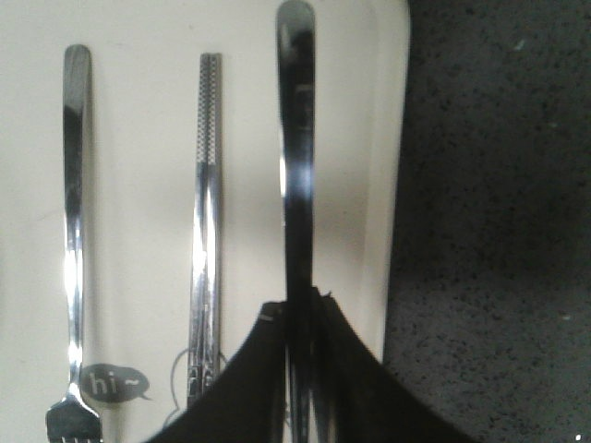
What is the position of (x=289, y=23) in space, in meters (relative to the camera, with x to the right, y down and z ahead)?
(-0.001, -0.032, 0.079)

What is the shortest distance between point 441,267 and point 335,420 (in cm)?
12.8

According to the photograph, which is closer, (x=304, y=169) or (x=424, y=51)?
(x=304, y=169)

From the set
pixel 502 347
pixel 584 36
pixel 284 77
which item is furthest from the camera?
pixel 502 347

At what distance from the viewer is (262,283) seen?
0.188 m

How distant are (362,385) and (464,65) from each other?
13.5cm

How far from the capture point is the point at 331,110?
173 millimetres

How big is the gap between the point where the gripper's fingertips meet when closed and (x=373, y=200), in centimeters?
7.4

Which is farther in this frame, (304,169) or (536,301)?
(536,301)

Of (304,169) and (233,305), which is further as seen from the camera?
(233,305)

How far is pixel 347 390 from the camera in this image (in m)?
0.074

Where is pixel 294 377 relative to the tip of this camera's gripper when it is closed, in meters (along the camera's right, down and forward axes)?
(-0.003, 0.007, -0.010)

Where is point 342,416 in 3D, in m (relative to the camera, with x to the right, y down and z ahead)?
(0.007, 0.030, 0.067)

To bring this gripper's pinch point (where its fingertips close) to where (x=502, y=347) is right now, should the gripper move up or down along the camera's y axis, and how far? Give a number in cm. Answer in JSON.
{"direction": "down", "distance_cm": 2.3}

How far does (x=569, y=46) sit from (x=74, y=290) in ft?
0.704

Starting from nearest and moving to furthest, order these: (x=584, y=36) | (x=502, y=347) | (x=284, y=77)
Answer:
(x=284, y=77), (x=584, y=36), (x=502, y=347)

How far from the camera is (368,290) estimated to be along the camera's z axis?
0.180 meters

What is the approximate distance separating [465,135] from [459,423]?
0.393 ft

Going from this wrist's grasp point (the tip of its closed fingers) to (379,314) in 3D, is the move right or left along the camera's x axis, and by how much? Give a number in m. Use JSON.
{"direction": "right", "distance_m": 0.030}

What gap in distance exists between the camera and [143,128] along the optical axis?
0.591 feet

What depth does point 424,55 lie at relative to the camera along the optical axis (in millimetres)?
170

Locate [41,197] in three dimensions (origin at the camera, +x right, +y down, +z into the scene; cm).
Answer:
(-10.3, -0.6, 18.8)

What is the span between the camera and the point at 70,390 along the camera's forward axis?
19.2 centimetres

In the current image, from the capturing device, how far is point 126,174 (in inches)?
7.24

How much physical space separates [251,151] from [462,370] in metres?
0.124

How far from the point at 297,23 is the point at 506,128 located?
0.121 metres

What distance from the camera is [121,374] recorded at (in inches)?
7.87
